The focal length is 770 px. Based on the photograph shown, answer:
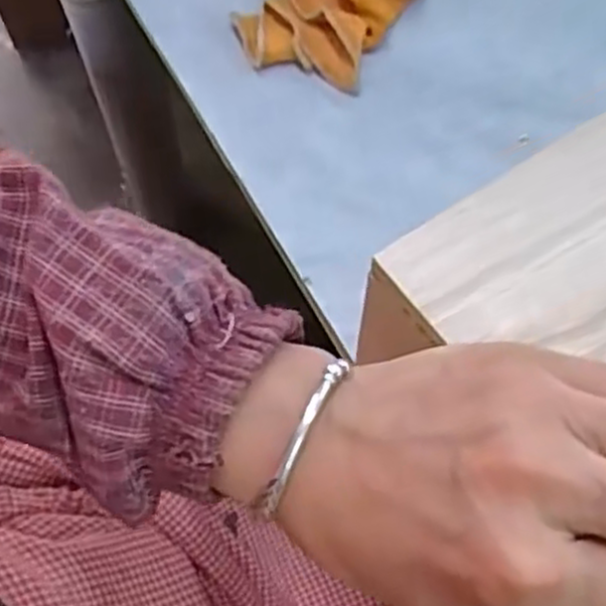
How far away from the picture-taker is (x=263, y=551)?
46.7 centimetres

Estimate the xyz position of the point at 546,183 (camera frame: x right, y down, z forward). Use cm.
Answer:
(8.0, -3.9, 26.5)

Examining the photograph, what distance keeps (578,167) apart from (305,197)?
17.2 cm

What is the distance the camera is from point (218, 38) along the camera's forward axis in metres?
0.46

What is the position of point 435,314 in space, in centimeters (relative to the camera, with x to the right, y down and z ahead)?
(4.1, 0.4, 24.4)

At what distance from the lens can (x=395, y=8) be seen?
18.35 inches

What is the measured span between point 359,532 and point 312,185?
245 millimetres

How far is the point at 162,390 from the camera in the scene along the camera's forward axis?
8.58 inches

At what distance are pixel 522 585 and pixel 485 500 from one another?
0.02m

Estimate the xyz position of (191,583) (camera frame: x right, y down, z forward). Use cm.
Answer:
(-6.0, 15.2, 40.6)

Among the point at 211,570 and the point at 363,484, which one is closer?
the point at 363,484

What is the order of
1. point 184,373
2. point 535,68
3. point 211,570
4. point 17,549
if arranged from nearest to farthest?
point 184,373
point 17,549
point 211,570
point 535,68

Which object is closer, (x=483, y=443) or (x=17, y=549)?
(x=483, y=443)

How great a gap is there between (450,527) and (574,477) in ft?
0.10

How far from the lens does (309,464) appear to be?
0.706ft

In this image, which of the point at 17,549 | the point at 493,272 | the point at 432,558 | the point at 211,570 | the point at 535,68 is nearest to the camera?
the point at 432,558

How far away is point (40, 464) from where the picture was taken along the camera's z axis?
0.40 metres

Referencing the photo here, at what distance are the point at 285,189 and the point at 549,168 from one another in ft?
0.57

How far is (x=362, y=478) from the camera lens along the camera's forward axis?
207 mm

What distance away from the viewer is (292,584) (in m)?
0.47

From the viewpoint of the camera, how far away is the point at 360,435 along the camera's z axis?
21.5 centimetres

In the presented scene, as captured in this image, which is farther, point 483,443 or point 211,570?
point 211,570

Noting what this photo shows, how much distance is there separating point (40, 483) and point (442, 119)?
29.9 centimetres
